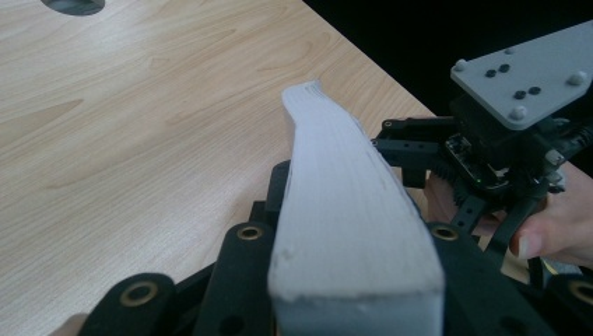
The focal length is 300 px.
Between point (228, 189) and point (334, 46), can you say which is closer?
point (228, 189)

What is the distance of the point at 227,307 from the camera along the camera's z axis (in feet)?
0.17

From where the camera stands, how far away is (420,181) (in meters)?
0.23

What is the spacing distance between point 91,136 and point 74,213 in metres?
0.06

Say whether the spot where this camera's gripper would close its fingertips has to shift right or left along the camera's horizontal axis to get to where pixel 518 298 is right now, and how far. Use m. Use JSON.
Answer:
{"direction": "right", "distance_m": 0.030}

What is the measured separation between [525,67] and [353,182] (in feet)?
0.46

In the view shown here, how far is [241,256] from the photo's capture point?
0.07 m

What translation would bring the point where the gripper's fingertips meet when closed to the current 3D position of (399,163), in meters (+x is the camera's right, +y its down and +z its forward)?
(0.063, -0.011, 0.102)

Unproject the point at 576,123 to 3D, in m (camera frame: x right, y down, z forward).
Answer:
(0.141, -0.022, 0.152)

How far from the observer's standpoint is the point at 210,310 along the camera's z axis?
0.05m

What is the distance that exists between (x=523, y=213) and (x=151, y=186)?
236 millimetres

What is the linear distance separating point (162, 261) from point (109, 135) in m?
0.10

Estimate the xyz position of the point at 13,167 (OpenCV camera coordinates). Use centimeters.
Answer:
(-18.2, -0.1, 19.3)

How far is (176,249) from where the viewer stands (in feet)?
0.68

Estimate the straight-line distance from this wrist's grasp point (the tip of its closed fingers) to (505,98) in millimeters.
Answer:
111

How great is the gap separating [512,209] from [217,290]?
175mm

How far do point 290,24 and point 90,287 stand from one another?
343mm

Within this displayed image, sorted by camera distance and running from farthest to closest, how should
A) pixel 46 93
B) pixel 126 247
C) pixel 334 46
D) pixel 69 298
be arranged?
pixel 334 46 → pixel 46 93 → pixel 126 247 → pixel 69 298

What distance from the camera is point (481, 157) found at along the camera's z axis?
7.04 inches

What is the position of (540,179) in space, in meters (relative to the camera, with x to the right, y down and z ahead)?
(0.134, 0.006, 0.165)

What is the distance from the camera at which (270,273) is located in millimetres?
62

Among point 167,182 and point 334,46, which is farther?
point 334,46

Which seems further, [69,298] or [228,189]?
[228,189]

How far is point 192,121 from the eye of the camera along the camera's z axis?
0.852ft

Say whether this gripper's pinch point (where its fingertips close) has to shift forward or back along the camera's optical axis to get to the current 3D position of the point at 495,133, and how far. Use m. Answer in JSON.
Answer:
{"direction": "forward", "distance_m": 0.049}

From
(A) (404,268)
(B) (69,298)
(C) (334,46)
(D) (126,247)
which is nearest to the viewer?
(A) (404,268)

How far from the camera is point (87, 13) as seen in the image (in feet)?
0.89
